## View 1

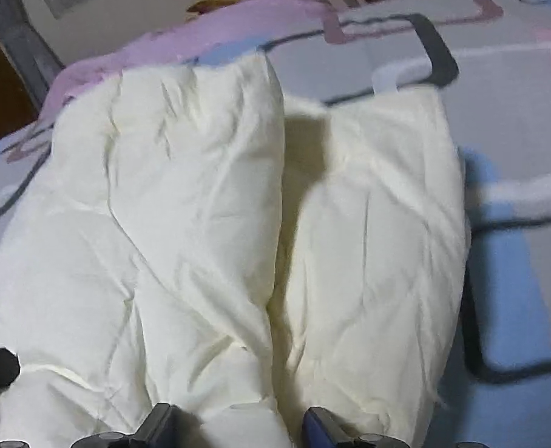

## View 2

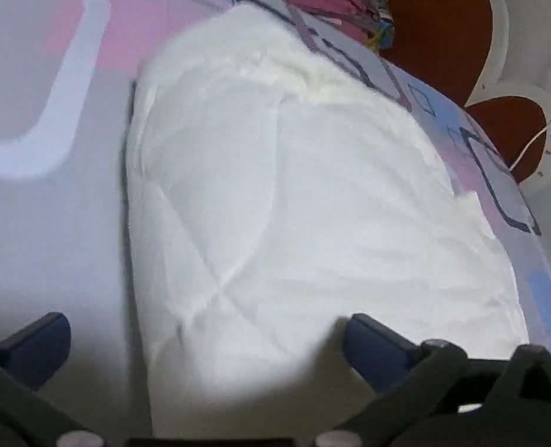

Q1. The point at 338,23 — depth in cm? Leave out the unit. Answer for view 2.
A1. 137.9

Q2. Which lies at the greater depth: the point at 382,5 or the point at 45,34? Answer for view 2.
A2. point at 382,5

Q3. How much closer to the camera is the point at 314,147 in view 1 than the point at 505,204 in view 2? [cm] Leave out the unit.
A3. 53.8

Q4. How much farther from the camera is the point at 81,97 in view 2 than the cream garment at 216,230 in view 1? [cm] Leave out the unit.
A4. 6.4

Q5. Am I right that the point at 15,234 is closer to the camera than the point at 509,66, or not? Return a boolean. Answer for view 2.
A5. True

